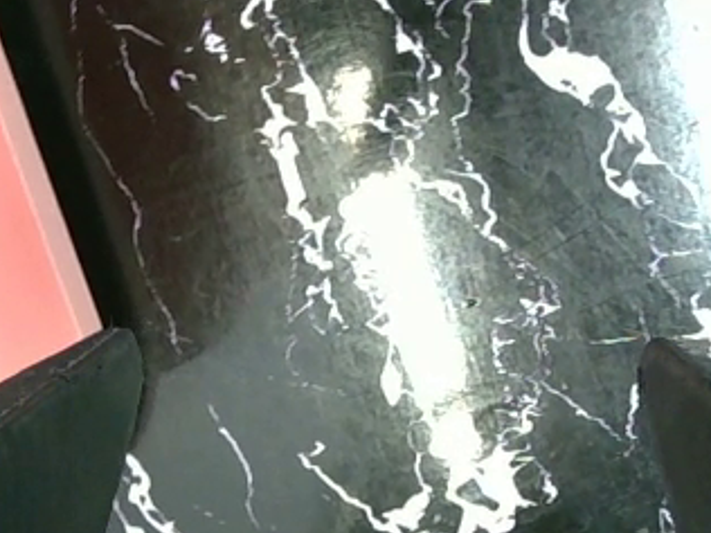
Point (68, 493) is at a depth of 121 millimeters.
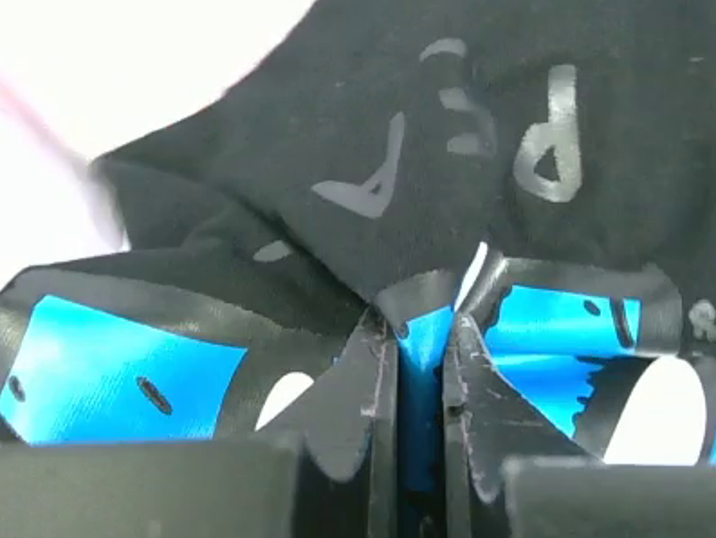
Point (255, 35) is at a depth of 485 millimeters.
